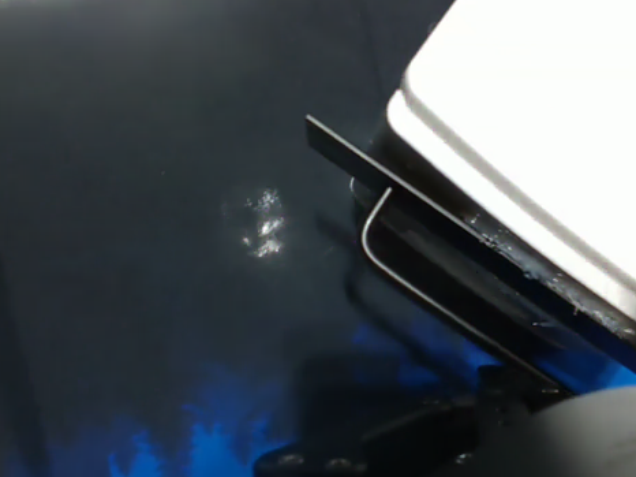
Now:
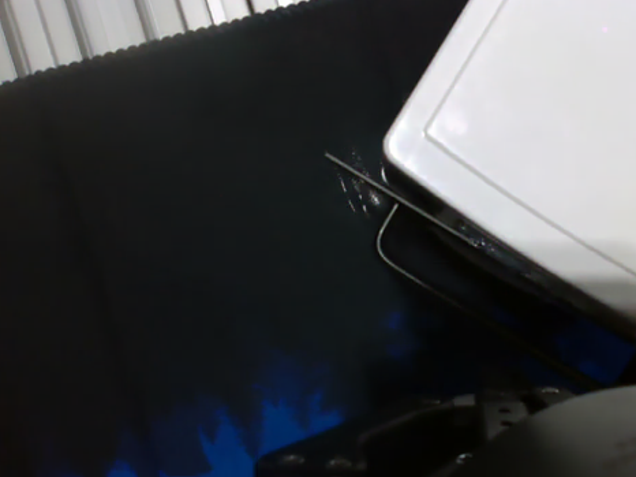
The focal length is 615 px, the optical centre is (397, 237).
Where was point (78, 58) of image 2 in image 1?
out of view
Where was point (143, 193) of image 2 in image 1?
[67, 161]
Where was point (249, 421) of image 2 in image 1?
[174, 449]
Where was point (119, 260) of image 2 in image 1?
[26, 240]
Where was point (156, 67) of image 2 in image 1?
[98, 15]
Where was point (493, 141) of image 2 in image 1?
[552, 78]
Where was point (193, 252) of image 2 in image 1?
[122, 236]
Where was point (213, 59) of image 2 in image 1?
[169, 14]
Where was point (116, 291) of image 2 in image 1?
[19, 278]
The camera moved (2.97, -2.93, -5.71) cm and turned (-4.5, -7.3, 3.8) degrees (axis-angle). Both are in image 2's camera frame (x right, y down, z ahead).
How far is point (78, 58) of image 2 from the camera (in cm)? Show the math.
Same point in image 1: out of view, so can't triangulate
Depth ≈ 41.8 cm
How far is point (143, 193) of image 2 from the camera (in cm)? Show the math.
Same point in image 1: (67, 161)
Lens distortion: small
Corrected for the turn = (67, 161) rotated by (4.5, 7.3, -3.8) degrees = (153, 136)
Shift in y = 136 - 193 = -57 px
Pixels from centre = 136 - 237 = -101 px
Depth = (focal length * move down - pixels from centre * move ahead) / shift = (615 * (-2.93) - (-101) * (-5.71)) / (-57) = (-1801.95 - 576.71) / (-57) = -2378.66 / (-57) = 41.7 cm
